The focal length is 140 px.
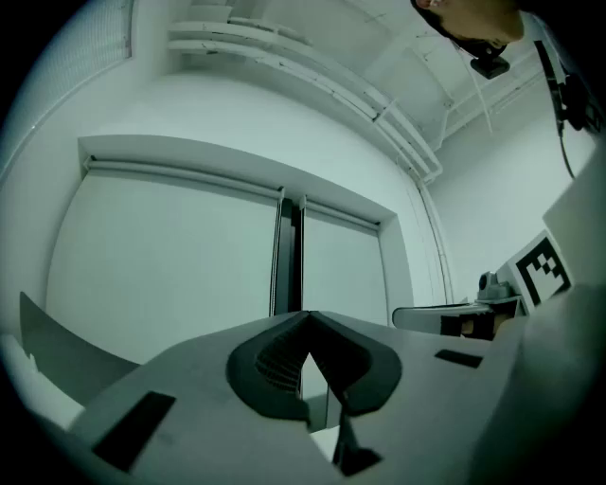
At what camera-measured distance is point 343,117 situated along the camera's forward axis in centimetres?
117.8

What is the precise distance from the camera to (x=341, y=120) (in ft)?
3.958

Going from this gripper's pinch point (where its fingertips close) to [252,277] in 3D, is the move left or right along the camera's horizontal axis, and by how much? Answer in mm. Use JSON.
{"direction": "left", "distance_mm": 244}

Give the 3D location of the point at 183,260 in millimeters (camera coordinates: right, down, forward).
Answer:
(-510, 79, 490)

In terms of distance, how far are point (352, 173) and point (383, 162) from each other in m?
0.782

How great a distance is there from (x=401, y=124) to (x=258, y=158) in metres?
1.633

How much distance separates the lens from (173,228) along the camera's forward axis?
500 mm

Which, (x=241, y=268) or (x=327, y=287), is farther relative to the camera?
(x=327, y=287)

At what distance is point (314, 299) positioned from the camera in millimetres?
708

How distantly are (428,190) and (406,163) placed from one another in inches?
21.20

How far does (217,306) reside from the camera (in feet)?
1.649

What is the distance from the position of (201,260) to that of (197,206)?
25.6 centimetres

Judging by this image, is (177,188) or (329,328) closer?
(329,328)

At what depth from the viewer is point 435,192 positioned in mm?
1577

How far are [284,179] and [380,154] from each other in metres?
1.305

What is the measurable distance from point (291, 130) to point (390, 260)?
44.42 inches

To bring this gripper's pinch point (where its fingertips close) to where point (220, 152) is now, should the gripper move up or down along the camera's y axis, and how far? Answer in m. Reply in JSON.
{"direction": "up", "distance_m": 0.434}

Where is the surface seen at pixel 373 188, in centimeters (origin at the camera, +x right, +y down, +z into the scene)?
(49.0, -38.3, 93.7)

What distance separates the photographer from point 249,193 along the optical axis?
0.719 metres

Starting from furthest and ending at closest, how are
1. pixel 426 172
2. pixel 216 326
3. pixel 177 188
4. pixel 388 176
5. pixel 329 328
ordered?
pixel 426 172 > pixel 388 176 > pixel 177 188 > pixel 216 326 > pixel 329 328

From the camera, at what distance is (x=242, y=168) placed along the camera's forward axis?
602mm

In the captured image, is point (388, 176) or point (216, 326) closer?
point (216, 326)

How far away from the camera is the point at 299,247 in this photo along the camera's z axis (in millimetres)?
777

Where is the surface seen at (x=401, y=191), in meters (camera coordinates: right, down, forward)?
(0.954, -0.494, 1.232)

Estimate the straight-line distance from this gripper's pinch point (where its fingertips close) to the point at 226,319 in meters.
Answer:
0.578

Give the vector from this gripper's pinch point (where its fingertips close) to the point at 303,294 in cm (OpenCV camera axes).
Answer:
(-1.7, 21.1, 58.0)

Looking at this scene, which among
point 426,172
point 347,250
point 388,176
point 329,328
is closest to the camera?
point 329,328
